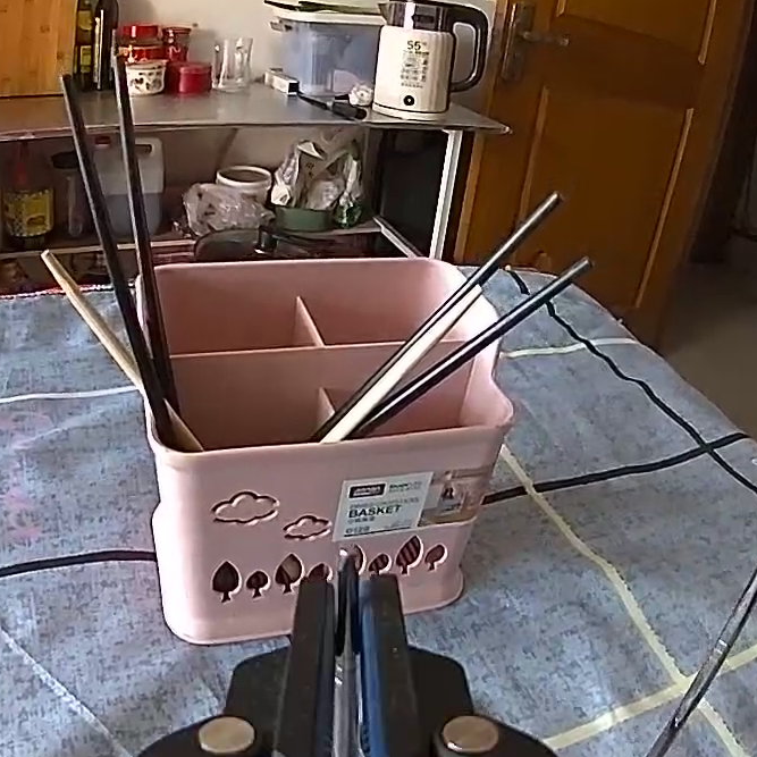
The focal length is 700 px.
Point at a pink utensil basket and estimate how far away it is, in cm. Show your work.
Location: (394, 478)
Edges: (154, 455), (501, 442)
Size in the image = √((501 − 154)² + (455 − 442)²) = 347 px
Physical size ≈ 13.8 cm
Distance from the camera = focal length × physical size ÷ size in the image = 700 × 13.8 ÷ 347 = 27.8 cm
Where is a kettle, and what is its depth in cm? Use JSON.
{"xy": [412, 83], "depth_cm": 120.3}
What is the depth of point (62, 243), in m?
1.433
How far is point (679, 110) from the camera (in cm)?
155.7
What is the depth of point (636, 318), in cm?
194.5
